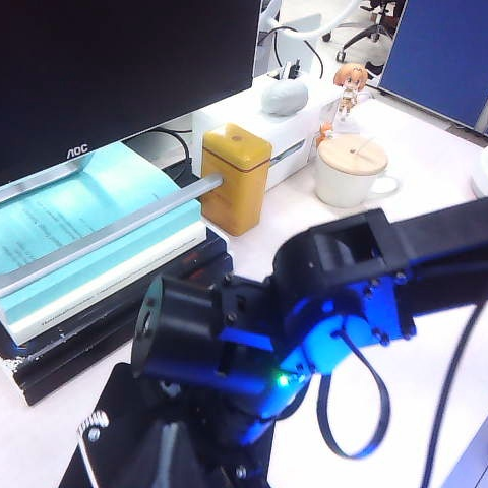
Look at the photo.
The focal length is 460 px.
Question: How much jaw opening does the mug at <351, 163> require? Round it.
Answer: 11 centimeters

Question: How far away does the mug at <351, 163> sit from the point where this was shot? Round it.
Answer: 68 centimeters

